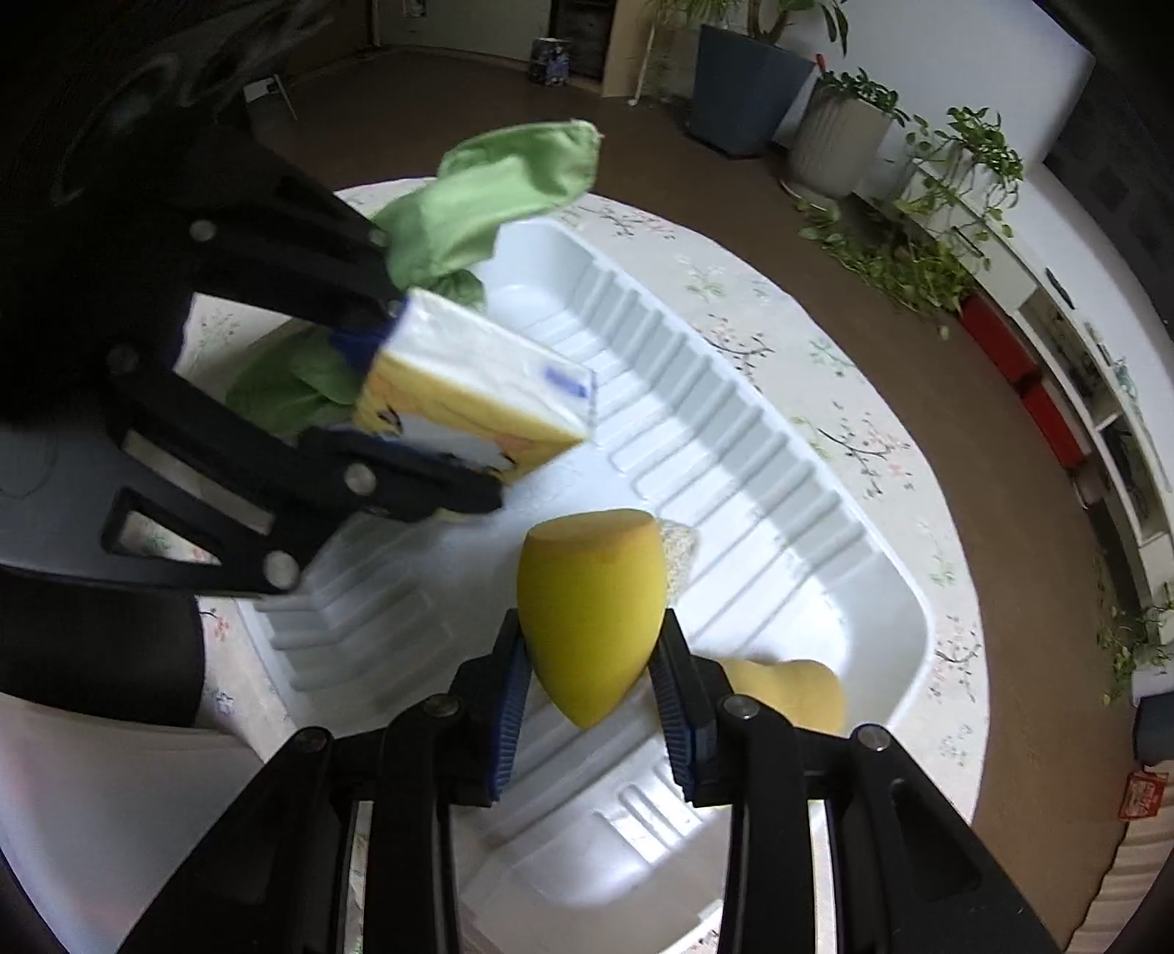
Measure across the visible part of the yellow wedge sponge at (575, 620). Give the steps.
Real size ≈ 3.5 cm
Endpoints: (521, 627), (663, 611)
Size in pixels = √((663 − 521)² + (627 − 611)²) = 143 px
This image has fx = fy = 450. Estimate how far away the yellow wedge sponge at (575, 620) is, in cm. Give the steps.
Distance from the camera = focal length × real size / size in pixels = 450 × 3.5 / 143 = 11.0 cm
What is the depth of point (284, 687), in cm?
10.0
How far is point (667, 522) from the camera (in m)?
0.158
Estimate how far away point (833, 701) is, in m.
0.112
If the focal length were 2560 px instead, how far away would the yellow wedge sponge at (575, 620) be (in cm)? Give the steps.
Distance from the camera = focal length × real size / size in pixels = 2560 × 3.5 / 143 = 62.7 cm
